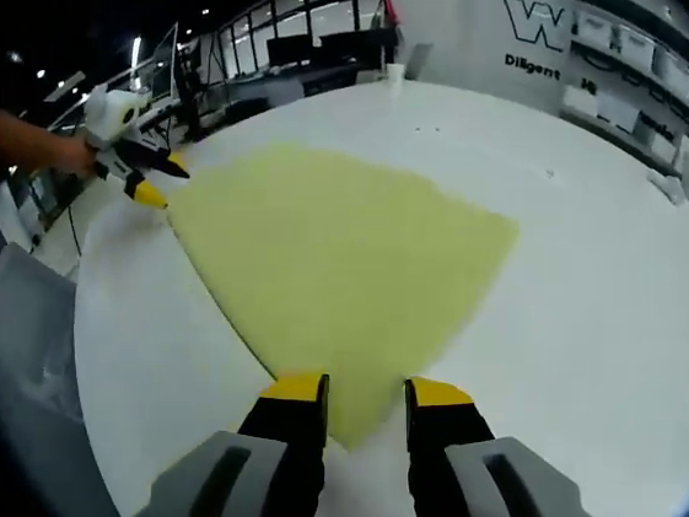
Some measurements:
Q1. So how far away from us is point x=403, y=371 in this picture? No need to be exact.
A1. Somewhere near 13 cm.

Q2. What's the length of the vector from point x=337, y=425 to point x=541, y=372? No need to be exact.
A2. Around 13 cm.

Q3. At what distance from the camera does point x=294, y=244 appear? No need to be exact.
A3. Point x=294, y=244 sits about 21 cm away.

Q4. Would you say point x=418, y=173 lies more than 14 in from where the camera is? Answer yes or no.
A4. no

